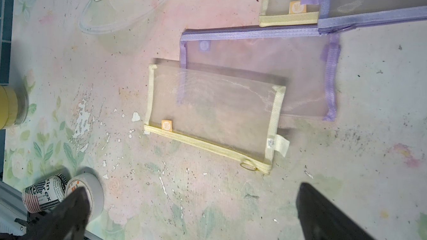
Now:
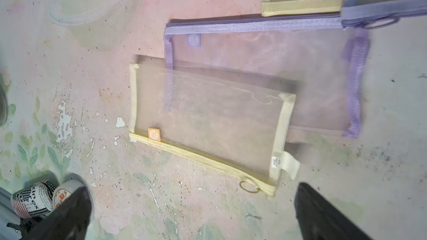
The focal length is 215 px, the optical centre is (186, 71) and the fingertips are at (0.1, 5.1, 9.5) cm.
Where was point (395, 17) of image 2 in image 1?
[355, 26]
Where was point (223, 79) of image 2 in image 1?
[227, 76]
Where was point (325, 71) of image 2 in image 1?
[307, 69]
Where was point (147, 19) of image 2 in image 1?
[165, 29]
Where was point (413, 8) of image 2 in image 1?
[367, 20]
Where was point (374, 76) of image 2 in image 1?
[345, 72]
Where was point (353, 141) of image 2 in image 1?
[331, 124]
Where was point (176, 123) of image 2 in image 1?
[187, 115]
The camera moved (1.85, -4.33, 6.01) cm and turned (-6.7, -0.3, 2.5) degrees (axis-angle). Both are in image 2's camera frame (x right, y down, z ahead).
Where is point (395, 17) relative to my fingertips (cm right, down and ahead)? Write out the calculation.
Same point in image 1: (355, 26)
Lens distortion: small
Without the rotation = (355, 26) rotated by (6.7, 0.3, -2.5) degrees = (360, -9)
Disparity in x = 360 - 395 = -35 px
Pixels from centre = 360 - 186 = 174 px
Depth = (focal length * move right - pixels from centre * move ahead) / disparity = (215 * 1.85 - 174 * 6.01) / (-35) = (397.75 - 1045.74) / (-35) = -647.99 / (-35) = 18.5 cm
Right of the camera ~ 18.0 cm
Down from the camera ~ -4.4 cm
Offset = (right, down, depth) - fingertips = (18.0, -4.4, 18.5) - (0.1, 5.1, 9.5) = (17.9, -9.5, 9.0) cm
Would the fingertips close on that exact spot? no
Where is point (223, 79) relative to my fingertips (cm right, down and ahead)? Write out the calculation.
Same point in image 1: (227, 76)
Lens distortion: small
Without the rotation = (227, 76) rotated by (6.7, 0.3, -2.5) degrees = (228, 49)
Disparity in y = 49 - 79 = -30 px
Pixels from centre = 49 - 71 = -22 px
Depth = (focal length * move down - pixels from centre * move ahead) / disparity = (215 * (-4.33) - (-22) * 6.01) / (-30) = (-930.95 - (-132.22)) / (-30) = -798.73 / (-30) = 26.6 cm
Right of the camera = (x - centre x) * depth / focal length = (223 - 186) * 26.6 / 215 = 4.6 cm
Down from the camera = (y - centre y) * depth / focal length = (79 - 71) * 26.6 / 215 = 1.0 cm
Offset = (right, down, depth) - fingertips = (4.6, 1.0, 26.6) - (0.1, 5.1, 9.5) = (4.5, -4.1, 17.1) cm
Would the fingertips close on that exact spot? no
